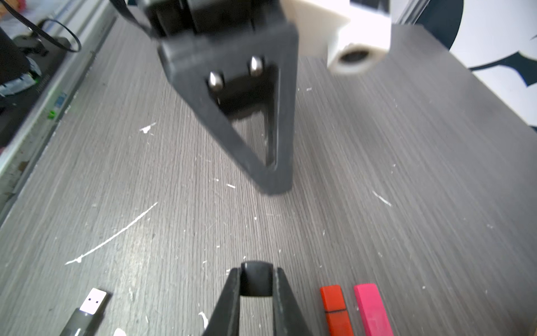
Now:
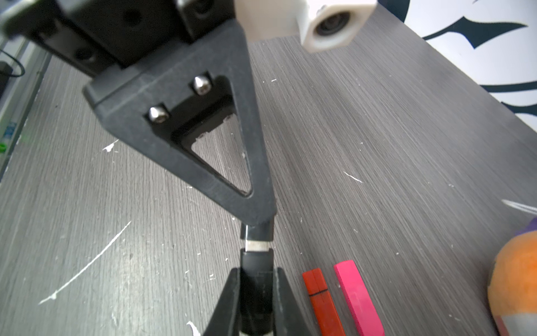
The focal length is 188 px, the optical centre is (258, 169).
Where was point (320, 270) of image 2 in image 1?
[339, 288]
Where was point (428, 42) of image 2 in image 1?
[474, 73]
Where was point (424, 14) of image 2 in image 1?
[473, 45]
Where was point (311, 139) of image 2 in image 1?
[341, 153]
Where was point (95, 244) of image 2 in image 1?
[122, 218]
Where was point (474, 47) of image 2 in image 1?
[527, 85]
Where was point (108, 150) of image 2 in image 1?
[145, 132]
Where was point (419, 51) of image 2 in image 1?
[463, 81]
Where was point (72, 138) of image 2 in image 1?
[114, 115]
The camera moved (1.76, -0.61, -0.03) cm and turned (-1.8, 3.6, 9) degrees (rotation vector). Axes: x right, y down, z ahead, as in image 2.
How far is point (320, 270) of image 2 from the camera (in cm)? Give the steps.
In image 1: (339, 288)
Lens distortion: small, but non-square pixels can throw off triangulation
Depth ≈ 16.7 cm
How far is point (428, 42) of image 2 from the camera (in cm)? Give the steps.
In image 1: (474, 73)
Lens distortion: small, but non-square pixels can throw off triangulation
Depth ≈ 42.6 cm
